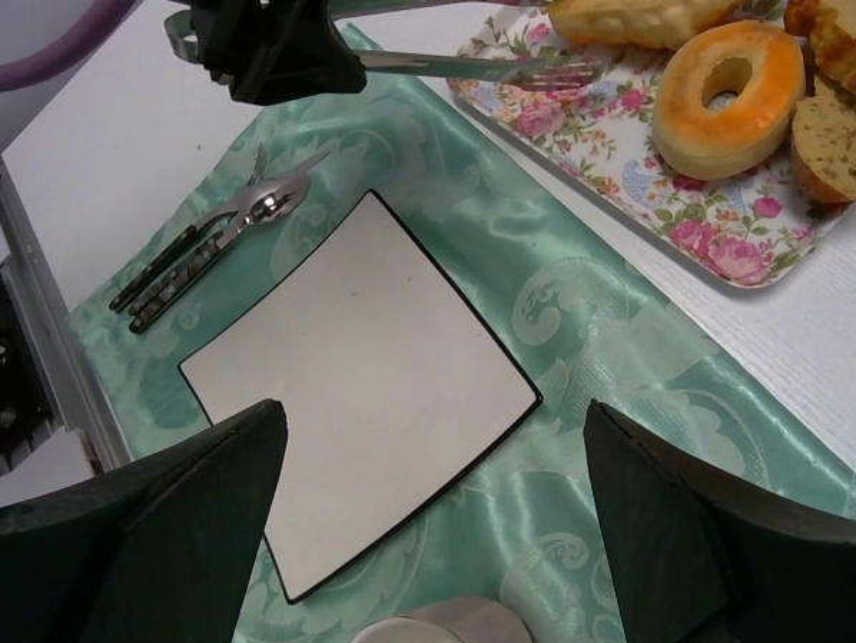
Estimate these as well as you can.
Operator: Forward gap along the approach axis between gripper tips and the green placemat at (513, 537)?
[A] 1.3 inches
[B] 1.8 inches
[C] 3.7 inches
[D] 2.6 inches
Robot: B
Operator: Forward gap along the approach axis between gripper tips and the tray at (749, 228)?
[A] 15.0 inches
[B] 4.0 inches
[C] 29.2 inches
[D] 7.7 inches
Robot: D
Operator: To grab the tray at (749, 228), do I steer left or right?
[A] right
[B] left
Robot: A
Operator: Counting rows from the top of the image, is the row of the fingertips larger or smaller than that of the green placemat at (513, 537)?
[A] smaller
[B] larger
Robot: A
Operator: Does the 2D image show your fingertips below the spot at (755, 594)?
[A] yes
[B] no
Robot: B
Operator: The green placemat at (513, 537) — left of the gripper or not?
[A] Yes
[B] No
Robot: B
